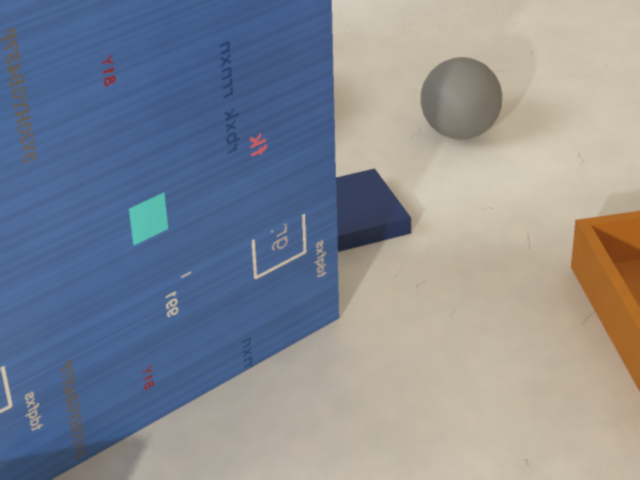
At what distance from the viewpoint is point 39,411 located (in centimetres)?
56.0

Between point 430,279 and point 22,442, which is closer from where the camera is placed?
point 22,442

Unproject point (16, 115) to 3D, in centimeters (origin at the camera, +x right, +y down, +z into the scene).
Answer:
(-10.1, -4.2, 49.0)

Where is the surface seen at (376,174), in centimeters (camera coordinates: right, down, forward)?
(2.8, -3.3, 73.2)

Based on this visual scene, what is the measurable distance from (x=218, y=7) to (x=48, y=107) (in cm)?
7.4

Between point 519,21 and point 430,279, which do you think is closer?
point 430,279

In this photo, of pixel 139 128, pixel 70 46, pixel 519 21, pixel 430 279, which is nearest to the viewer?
pixel 70 46

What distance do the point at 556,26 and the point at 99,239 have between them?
16.36 inches

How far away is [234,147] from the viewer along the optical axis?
56.4cm

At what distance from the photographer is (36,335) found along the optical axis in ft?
1.776

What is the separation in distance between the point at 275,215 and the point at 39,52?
0.477 feet

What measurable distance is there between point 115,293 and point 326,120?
0.111m

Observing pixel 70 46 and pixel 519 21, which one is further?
pixel 519 21

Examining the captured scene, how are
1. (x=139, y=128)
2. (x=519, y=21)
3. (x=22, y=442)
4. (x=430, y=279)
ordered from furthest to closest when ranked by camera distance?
1. (x=519, y=21)
2. (x=430, y=279)
3. (x=22, y=442)
4. (x=139, y=128)

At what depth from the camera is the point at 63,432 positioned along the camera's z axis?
57.4cm

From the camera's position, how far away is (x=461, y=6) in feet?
2.925

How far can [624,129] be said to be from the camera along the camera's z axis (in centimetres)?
77.7

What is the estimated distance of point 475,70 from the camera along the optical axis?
0.749 metres

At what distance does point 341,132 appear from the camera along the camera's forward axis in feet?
2.565

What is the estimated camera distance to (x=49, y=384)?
0.557 meters

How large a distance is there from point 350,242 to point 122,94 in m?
0.207

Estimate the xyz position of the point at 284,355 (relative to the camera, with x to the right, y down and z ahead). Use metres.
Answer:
(-0.015, 0.050, 0.640)

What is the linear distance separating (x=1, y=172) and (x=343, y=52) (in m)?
0.384
